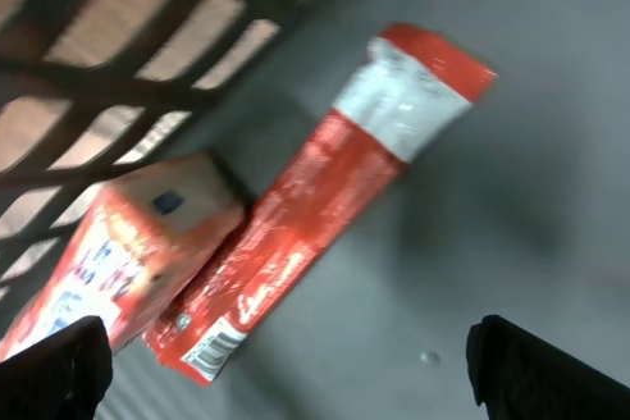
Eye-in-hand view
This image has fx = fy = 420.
[request] From this photo, how wide is the barcode at (222, 338)?
[reply] 1.3 centimeters
